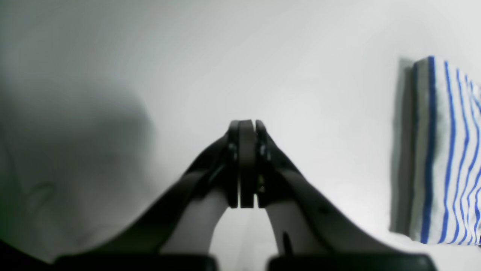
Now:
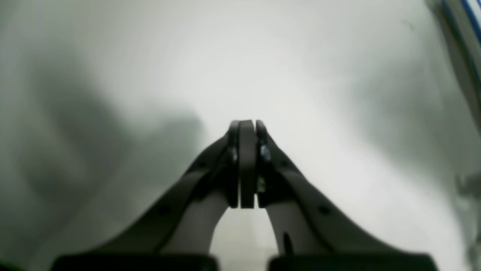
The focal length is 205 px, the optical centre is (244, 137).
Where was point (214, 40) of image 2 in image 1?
[290, 74]
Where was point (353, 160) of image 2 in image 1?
[381, 185]
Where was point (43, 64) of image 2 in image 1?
[123, 44]
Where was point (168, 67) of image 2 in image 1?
[248, 82]
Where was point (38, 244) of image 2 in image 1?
[55, 215]
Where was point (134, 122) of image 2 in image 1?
[206, 117]
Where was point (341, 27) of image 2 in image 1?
[381, 92]
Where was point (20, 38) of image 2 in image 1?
[103, 16]
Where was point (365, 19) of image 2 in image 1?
[396, 92]
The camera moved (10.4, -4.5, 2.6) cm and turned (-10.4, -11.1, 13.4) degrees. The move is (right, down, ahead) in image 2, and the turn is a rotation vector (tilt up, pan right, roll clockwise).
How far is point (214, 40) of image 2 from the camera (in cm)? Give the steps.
Match in image 1: (290, 74)
Lens distortion: small
Corrected for the turn = (290, 74) rotated by (10.4, 11.1, -13.4) degrees = (316, 9)
Disparity in x = 316 - 214 = 102 px
Pixels from centre = 316 - 244 = 72 px
Depth = (focal length * move right - pixels from centre * move ahead) / disparity = (205 * 10.4 - 72 * 2.6) / 102 = (2132 - 187.2) / 102 = 1944.8 / 102 = 19.1 cm
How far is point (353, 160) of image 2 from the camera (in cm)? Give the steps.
Match in image 1: (381, 185)
Lens distortion: small
Corrected for the turn = (381, 185) rotated by (10.4, 11.1, -13.4) degrees = (450, 109)
Disparity in x = 450 - 353 = 97 px
Pixels from centre = 450 - 244 = 206 px
Depth = (focal length * move right - pixels from centre * move ahead) / disparity = (205 * 10.4 - 206 * 2.6) / 97 = (2132 - 535.6) / 97 = 1596.4 / 97 = 16.5 cm
